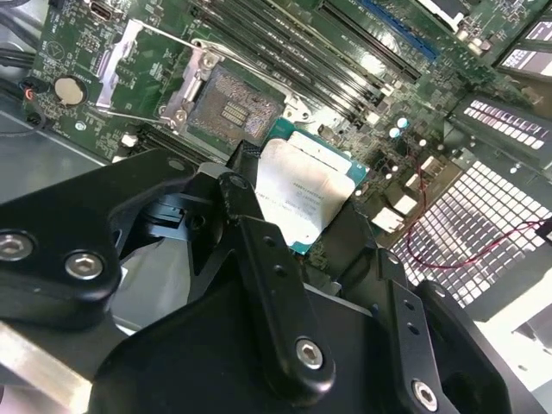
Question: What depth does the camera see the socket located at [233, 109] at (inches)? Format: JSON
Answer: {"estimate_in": 10.4}

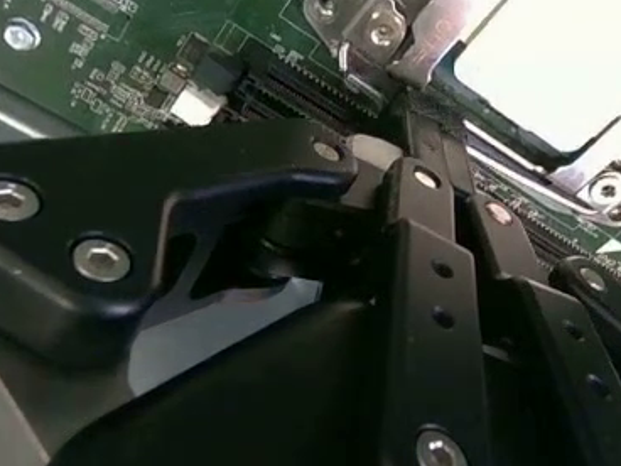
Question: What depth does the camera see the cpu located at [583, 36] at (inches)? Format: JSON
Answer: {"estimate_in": 5.3}

